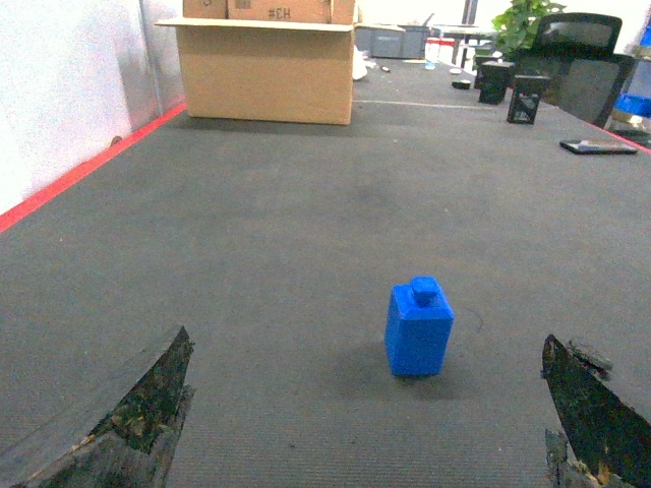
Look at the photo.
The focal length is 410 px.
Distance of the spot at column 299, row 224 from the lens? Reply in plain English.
The camera sees the spot at column 299, row 224 at a depth of 62.2 cm.

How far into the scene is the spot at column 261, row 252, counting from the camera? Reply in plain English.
Relative to the camera, the spot at column 261, row 252 sits at a depth of 54.8 cm.

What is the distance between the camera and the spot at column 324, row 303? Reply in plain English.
The distance from the camera to the spot at column 324, row 303 is 45.7 cm.

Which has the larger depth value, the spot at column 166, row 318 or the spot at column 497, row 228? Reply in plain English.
In terms of distance to the camera, between the spot at column 166, row 318 and the spot at column 497, row 228 the larger belongs to the spot at column 497, row 228.

